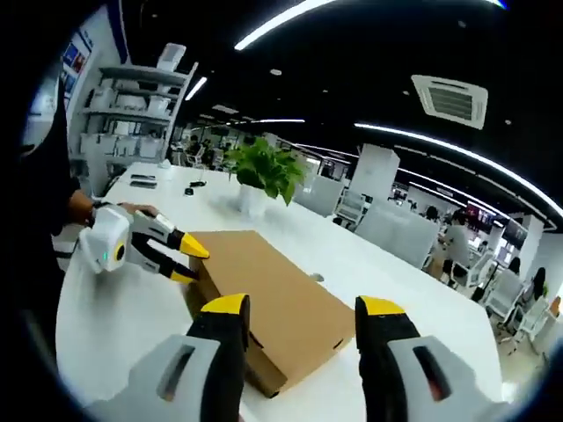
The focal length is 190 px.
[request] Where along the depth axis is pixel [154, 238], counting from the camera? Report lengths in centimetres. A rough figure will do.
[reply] 20 centimetres
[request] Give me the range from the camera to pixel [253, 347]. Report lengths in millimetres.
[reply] 147 millimetres
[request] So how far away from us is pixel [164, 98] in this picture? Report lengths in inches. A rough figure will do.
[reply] 58 inches
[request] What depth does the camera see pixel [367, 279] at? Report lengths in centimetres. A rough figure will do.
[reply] 53 centimetres
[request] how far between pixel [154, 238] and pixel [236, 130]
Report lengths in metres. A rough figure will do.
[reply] 5.61 metres
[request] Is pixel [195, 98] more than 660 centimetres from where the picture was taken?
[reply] no
